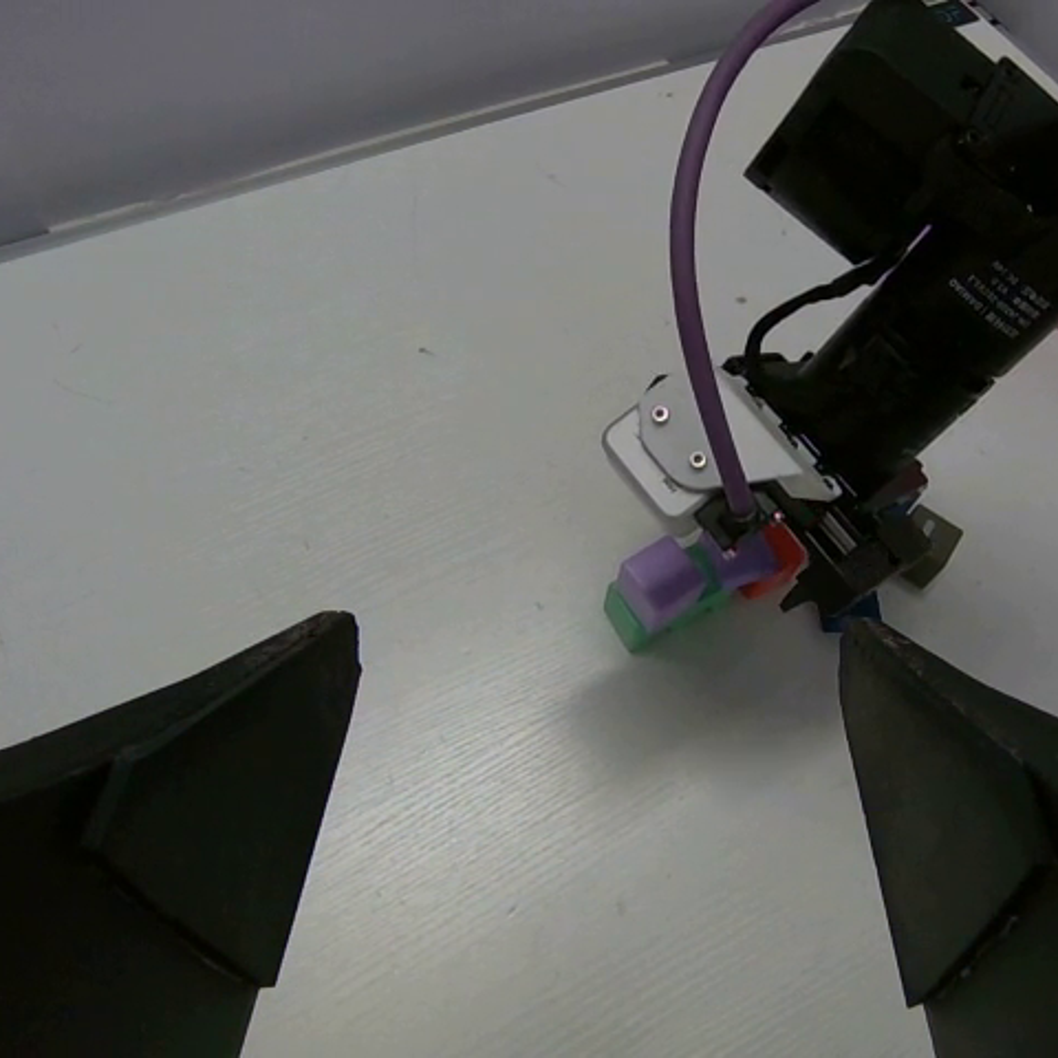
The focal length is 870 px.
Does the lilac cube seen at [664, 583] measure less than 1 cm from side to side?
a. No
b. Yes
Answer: a. No
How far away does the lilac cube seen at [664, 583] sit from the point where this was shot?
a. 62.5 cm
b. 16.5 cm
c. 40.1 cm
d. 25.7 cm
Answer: c. 40.1 cm
